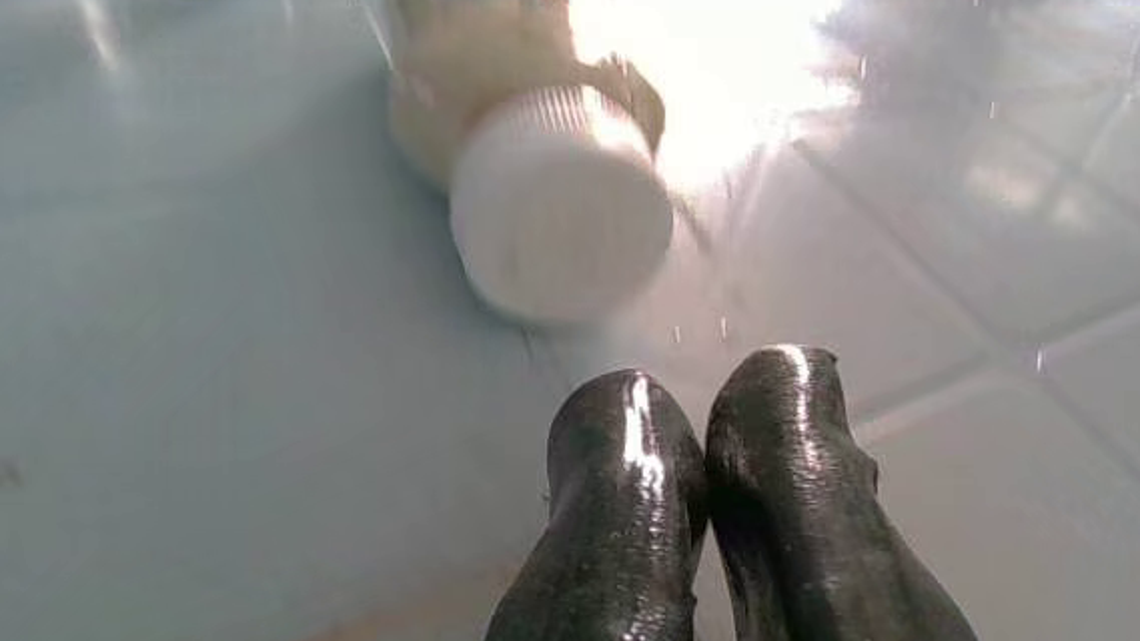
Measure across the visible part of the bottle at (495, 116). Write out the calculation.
True size ≈ 5.1 cm
Opposite edges: (392, 125), (661, 103)
Apparent size = √((661 − 392)² + (125 − 103)²) = 270 px
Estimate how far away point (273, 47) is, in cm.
21.5
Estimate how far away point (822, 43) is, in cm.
31.6
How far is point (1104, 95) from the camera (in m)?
0.338
